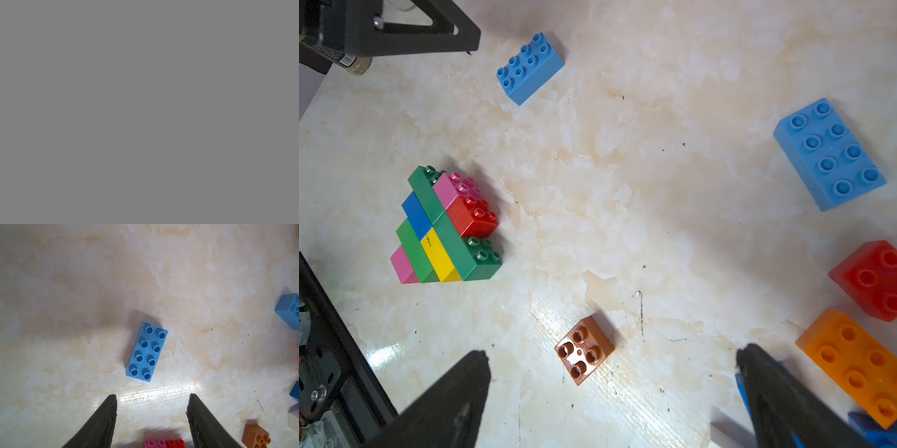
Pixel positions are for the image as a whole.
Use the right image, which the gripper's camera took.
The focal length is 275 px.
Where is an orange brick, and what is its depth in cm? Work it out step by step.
Position in the image: (861, 367)
Opposite edges: (840, 388), (881, 344)
Apparent span = √((881 − 840)² + (388 − 344)²) = 60 px
Real span ≈ 3.2 cm
Distance from the camera = focal length × real span / apparent span = 275 × 3.2 / 60 = 14.7 cm
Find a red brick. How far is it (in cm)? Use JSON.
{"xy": [883, 279], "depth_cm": 16.0}
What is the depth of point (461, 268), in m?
0.242
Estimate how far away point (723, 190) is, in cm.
21.6
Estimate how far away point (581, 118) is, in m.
0.270
